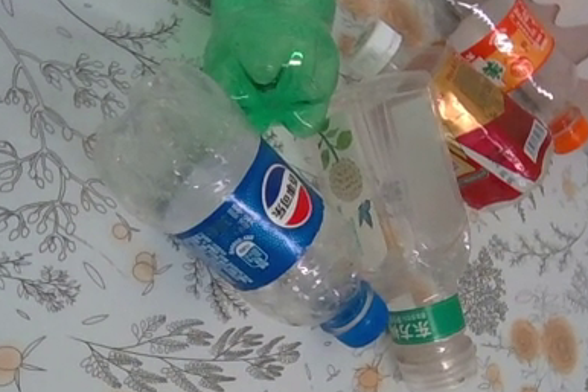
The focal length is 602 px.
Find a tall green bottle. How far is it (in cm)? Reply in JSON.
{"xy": [275, 17], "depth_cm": 25.6}
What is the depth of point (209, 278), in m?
0.28
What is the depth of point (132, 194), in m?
0.23
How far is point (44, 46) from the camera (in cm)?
26.1
